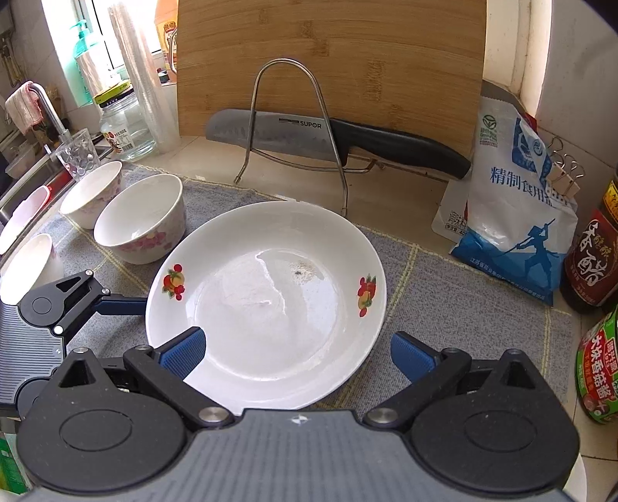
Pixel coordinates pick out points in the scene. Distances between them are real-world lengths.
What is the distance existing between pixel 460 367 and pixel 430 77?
231 millimetres

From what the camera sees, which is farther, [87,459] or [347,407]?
[347,407]

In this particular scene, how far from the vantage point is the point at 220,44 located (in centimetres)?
25.0

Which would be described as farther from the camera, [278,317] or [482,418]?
[278,317]

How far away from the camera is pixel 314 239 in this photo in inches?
9.64

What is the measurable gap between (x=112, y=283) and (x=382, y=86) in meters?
0.34

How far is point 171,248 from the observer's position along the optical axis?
269 mm

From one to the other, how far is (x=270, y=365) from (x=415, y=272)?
0.462 ft

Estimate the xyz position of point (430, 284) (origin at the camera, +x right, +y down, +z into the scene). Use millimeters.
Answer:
(110, 17, 222)

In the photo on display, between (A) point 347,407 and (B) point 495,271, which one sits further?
(B) point 495,271

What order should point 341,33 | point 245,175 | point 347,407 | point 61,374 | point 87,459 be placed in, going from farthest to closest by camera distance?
point 245,175
point 341,33
point 347,407
point 61,374
point 87,459

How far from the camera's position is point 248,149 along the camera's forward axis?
31.1 centimetres

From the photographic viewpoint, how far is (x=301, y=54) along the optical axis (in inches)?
8.90

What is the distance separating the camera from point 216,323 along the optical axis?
0.22m

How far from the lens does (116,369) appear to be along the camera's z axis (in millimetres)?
75

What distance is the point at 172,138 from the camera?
437 mm

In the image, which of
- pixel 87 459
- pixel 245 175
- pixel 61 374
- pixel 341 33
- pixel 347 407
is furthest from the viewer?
pixel 245 175

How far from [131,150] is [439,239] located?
513 mm

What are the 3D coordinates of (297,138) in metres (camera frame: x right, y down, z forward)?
(0.000, -0.126, 0.272)

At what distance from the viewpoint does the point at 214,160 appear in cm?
39.4

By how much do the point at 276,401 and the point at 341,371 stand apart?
0.04 metres

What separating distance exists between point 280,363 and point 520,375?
0.511 ft

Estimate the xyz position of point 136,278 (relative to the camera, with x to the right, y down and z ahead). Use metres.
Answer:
(-0.168, 0.015, 0.268)
